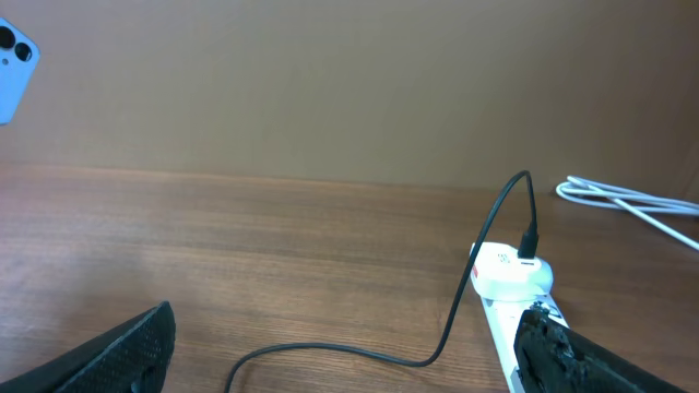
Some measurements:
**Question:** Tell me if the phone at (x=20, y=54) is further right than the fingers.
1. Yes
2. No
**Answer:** 2

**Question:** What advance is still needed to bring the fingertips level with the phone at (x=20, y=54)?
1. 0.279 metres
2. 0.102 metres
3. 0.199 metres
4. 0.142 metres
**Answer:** 3

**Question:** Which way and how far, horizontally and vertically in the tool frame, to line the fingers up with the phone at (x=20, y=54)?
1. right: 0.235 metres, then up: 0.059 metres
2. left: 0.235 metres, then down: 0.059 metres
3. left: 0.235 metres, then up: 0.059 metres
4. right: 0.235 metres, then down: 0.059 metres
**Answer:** 3

